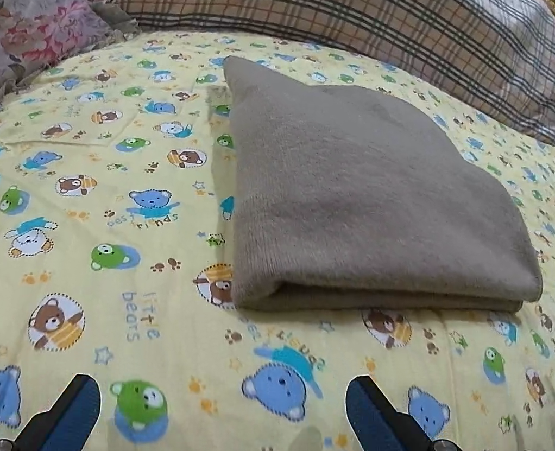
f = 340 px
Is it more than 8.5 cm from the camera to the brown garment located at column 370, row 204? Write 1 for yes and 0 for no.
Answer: 1
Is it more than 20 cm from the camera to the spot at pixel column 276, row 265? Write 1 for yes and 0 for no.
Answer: 0
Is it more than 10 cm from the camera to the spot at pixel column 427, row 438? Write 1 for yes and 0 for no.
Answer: 0
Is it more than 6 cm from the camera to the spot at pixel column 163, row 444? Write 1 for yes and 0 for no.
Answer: 1
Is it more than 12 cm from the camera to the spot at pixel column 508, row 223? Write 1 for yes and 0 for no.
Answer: 1
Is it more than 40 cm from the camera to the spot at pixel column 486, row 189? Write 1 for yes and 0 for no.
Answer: 0
